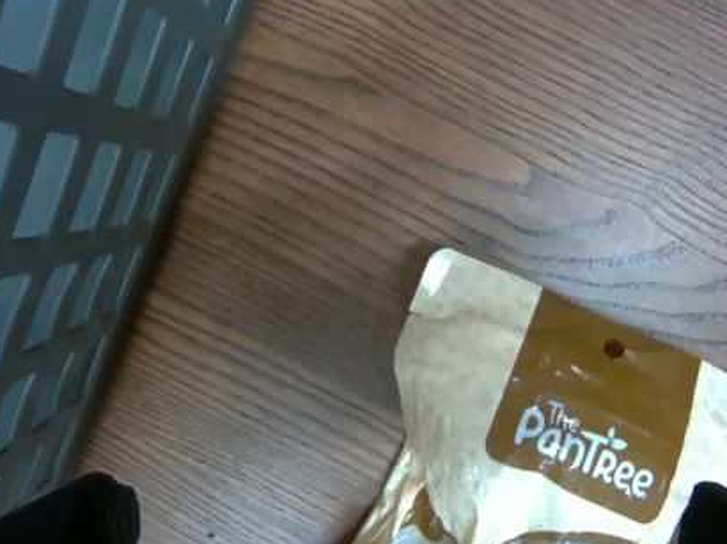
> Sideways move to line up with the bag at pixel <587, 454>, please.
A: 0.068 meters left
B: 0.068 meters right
B
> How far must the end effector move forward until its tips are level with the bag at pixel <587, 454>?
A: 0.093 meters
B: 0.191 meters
A
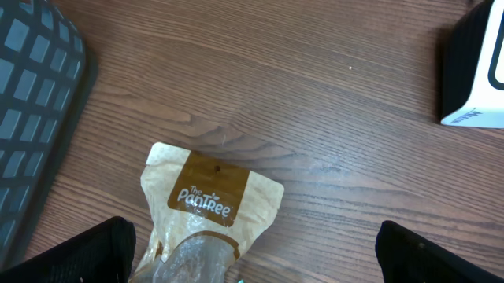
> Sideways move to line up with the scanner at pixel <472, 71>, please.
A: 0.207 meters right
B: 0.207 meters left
A
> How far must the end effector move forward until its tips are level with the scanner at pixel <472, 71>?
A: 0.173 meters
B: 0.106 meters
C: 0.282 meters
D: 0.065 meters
A
